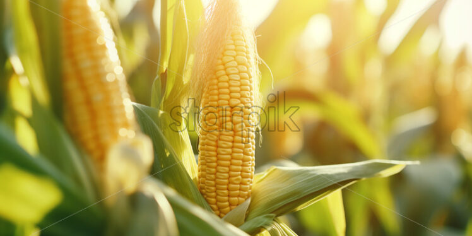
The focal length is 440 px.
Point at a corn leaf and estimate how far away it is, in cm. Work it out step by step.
Pixel: (310, 183)
Edges: (252, 199), (414, 162)
Apparent size = √((414 − 252)² + (199 − 162)²) = 166 px
Real size ≈ 14.5 cm
Distance = focal length × real size ÷ apparent size = 440 × 14.5 ÷ 166 = 38.4 cm
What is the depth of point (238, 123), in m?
0.361
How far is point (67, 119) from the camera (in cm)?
23.5
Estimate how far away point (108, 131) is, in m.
0.235
